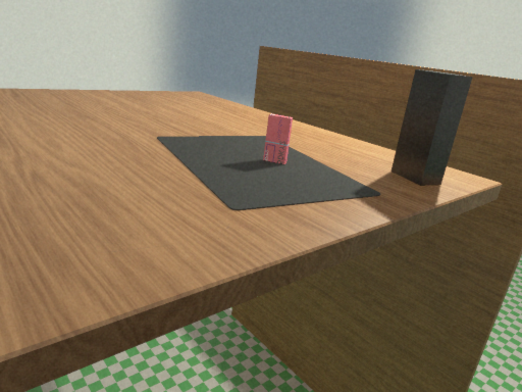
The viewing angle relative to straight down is 69°.
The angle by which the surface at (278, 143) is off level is 90°.
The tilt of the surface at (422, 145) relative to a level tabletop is 90°.
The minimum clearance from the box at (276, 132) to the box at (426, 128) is 16.2 centimetres.
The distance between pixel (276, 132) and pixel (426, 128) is 20.1 centimetres.
